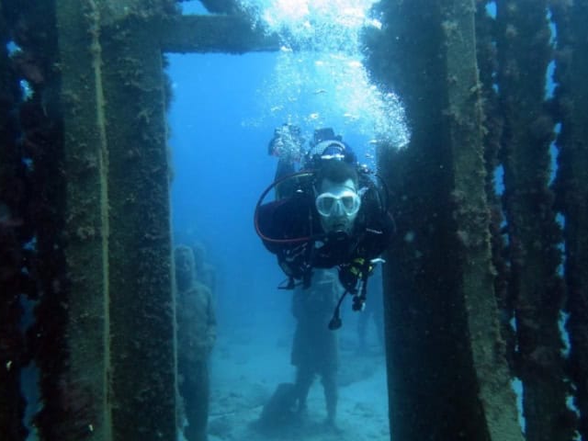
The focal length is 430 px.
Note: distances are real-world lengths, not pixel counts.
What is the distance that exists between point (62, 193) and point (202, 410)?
16.1ft

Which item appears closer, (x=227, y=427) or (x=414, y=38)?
(x=414, y=38)

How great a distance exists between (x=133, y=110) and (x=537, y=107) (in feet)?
10.4

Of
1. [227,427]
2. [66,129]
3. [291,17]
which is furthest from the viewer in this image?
[227,427]

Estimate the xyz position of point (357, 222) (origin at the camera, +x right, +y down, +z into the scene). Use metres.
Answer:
(0.53, 0.02, 3.48)

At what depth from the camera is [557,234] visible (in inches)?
130

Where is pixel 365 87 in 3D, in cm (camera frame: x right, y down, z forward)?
(64, -119, 381)

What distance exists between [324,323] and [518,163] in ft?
23.4

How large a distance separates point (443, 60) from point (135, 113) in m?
2.32

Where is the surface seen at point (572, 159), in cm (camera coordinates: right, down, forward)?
(227, -50, 341)

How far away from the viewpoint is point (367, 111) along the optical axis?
3797 mm

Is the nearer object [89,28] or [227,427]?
[89,28]

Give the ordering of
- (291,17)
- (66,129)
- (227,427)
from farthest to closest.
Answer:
(227,427)
(291,17)
(66,129)

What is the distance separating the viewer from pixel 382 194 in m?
3.84

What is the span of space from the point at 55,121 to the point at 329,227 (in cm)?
212

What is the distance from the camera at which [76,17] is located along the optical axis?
3.07 m

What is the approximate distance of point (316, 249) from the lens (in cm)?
356

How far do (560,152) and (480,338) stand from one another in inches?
69.4

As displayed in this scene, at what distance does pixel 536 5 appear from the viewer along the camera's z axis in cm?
335

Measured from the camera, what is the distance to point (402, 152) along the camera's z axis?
3.50 metres

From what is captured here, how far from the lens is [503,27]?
3.43 m

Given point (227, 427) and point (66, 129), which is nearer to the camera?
point (66, 129)

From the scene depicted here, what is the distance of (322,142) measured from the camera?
13.4 feet
